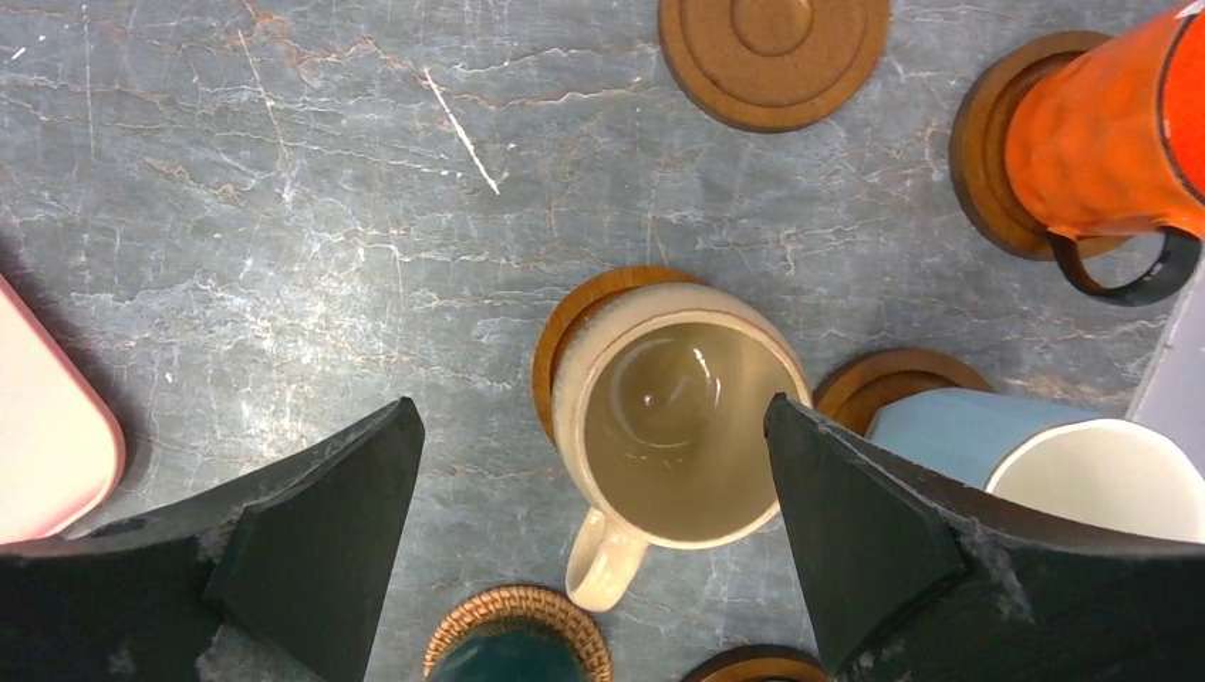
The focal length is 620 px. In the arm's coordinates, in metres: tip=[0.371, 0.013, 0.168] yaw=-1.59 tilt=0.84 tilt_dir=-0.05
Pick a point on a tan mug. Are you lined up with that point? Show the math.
Tan mug: at (667, 363)
Spot straight below the gripper: (587, 383)
Error right in the image ≈ 0.040 m
Error up in the image ≈ 0.000 m
Image right, in the arm's axes = (cos(yaw), sin(yaw)) = (cos(-1.59), sin(-1.59)) = (-0.019, -1.000)
Image up, in the arm's axes = (-sin(yaw), cos(yaw)) = (1.000, -0.019)
Move = error right · image right + error up · image up = 0.040 · (-0.019, -1.000) + 0.000 · (1.000, -0.019) = (-0.001, -0.040) m
Goal = tip + move = (0.371, 0.013) + (-0.001, -0.040) = (0.370, -0.027) m
Length of the move = √((-0.001)² + (-0.040)²) = 0.040 m
Lined up (within 0.02 m)? 0.040 ≥ 0.02, so no
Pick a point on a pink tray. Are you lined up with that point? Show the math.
Pink tray: at (60, 432)
Spot straight below the gripper: (587, 383)
Error right in the image ≈ -0.257 m
Error up in the image ≈ -0.035 m
Image right, in the arm's axes = (cos(yaw), sin(yaw)) = (cos(-1.59), sin(-1.59)) = (-0.019, -1.000)
Image up, in the arm's axes = (-sin(yaw), cos(yaw)) = (1.000, -0.019)
Move = error right · image right + error up · image up = -0.257 · (-0.019, -1.000) + (-0.035) · (1.000, -0.019) = (-0.030, 0.258) m
Goal = tip + move = (0.371, 0.013) + (-0.030, 0.258) = (0.341, 0.271) m
Length of the move = √((-0.030)² + 0.258²) = 0.260 m
Lined up (within 0.02 m)? 0.260 ≥ 0.02, so no
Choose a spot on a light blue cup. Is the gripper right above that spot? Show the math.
Light blue cup: at (1077, 465)
Spot straight below the gripper: (587, 383)
Error right in the image ≈ 0.169 m
Error up in the image ≈ -0.028 m
Image right, in the arm's axes = (cos(yaw), sin(yaw)) = (cos(-1.59), sin(-1.59)) = (-0.019, -1.000)
Image up, in the arm's axes = (-sin(yaw), cos(yaw)) = (1.000, -0.019)
Move = error right · image right + error up · image up = 0.169 · (-0.019, -1.000) + (-0.028) · (1.000, -0.019) = (-0.031, -0.168) m
Goal = tip + move = (0.371, 0.013) + (-0.031, -0.168) = (0.340, -0.155) m
Length of the move = √((-0.031)² + (-0.168)²) = 0.171 m
Lined up (within 0.02 m)? 0.171 ≥ 0.02, so no
